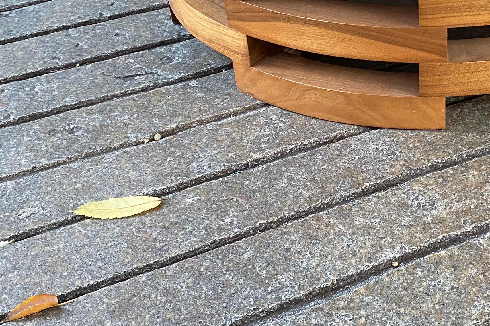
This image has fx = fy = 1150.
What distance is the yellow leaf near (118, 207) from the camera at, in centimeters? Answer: The yellow leaf near (118, 207) sits 99.4 cm from the camera.
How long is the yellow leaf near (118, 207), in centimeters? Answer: The object referred to as the yellow leaf near (118, 207) is roughly 7.6 cm long.
